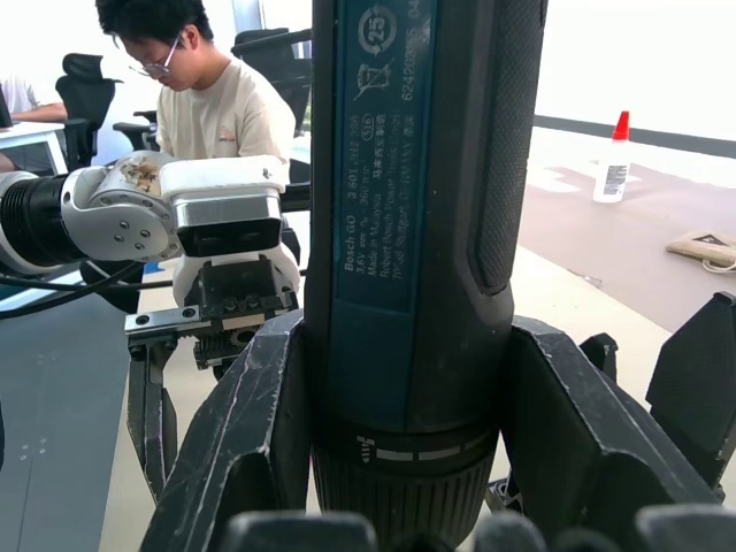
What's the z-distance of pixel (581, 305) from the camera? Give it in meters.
0.379 m
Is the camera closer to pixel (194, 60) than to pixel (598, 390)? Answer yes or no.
no
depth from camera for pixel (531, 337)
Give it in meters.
0.074 m
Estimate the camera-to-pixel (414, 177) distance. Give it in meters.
0.062 m
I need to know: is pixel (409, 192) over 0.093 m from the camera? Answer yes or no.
no
